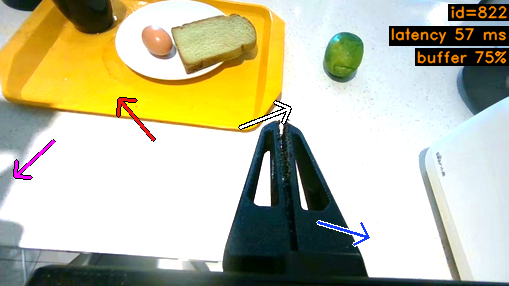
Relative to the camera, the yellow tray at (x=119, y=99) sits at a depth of 39.2 cm.
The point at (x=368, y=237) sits 31.5 cm from the camera.
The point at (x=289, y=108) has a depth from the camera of 40.2 cm.
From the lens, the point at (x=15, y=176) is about 32.7 cm away.
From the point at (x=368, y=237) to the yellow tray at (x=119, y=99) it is 40.2 cm.
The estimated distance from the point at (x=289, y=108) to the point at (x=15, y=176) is 38.2 cm.
